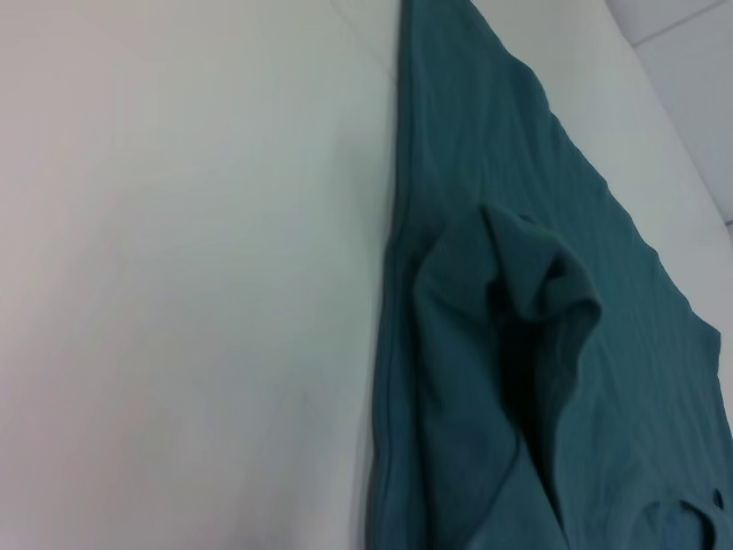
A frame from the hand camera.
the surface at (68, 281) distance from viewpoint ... 16 centimetres.
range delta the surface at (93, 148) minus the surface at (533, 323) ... -7 centimetres.
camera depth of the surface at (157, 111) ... 20 centimetres.
